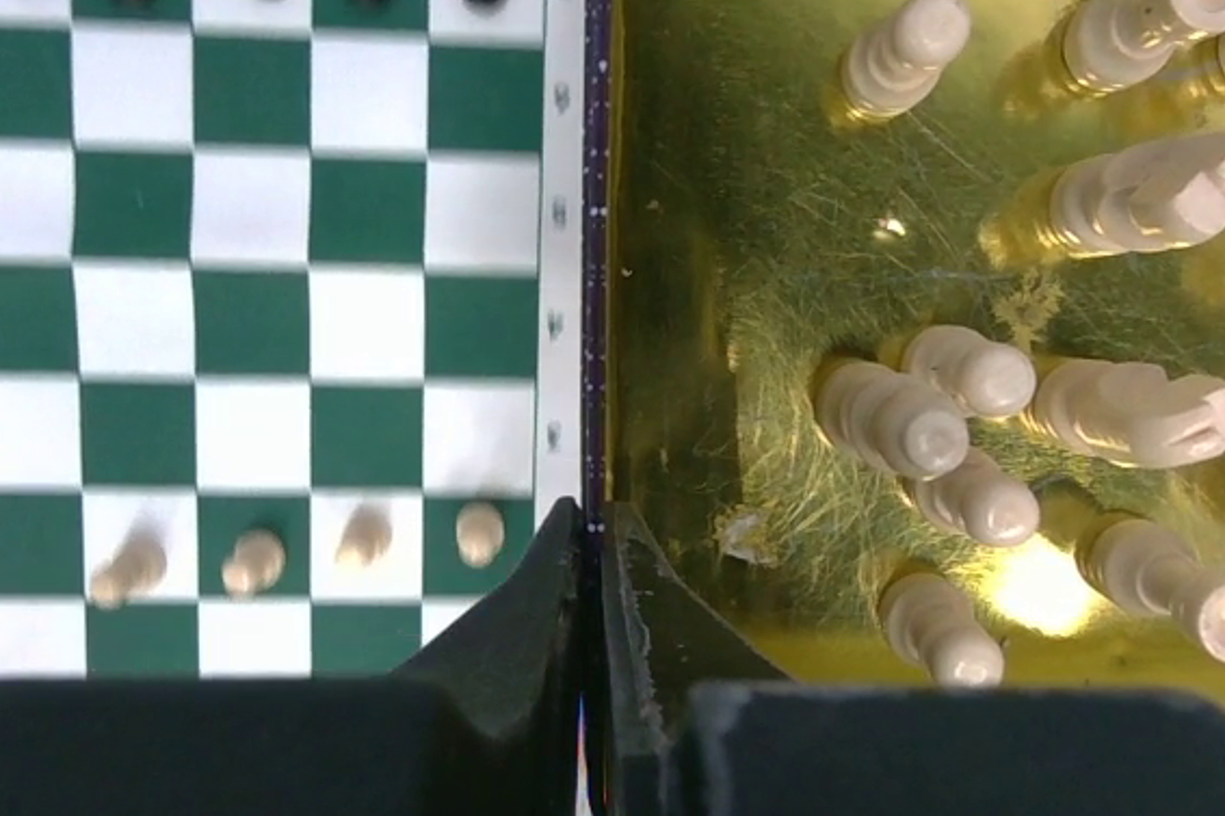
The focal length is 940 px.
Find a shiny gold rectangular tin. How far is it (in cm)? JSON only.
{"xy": [799, 219], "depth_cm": 17.9}
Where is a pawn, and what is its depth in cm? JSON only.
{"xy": [894, 61], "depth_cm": 16.4}
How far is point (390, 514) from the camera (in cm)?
31.3
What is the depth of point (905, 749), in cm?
3.2
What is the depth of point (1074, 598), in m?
0.185
